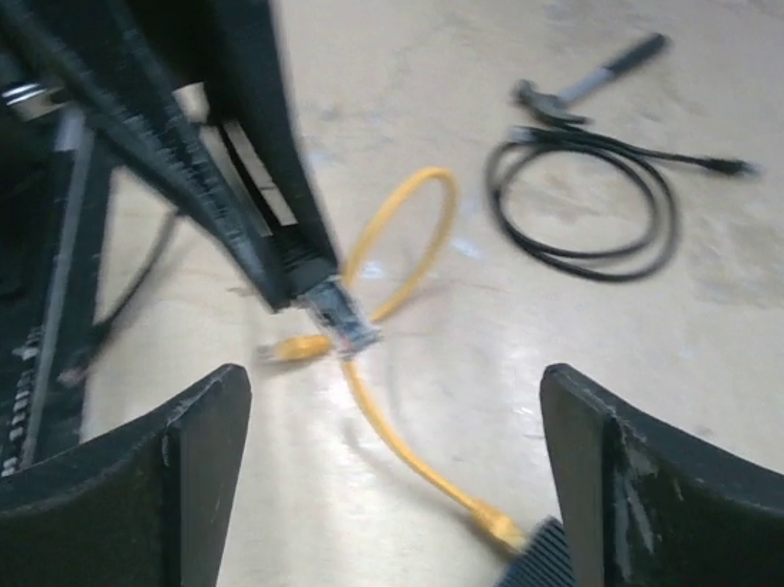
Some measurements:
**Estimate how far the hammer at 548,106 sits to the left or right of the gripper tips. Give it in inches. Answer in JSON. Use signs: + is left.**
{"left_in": -4.7}

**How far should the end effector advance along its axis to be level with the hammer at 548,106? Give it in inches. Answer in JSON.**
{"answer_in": 14.8}

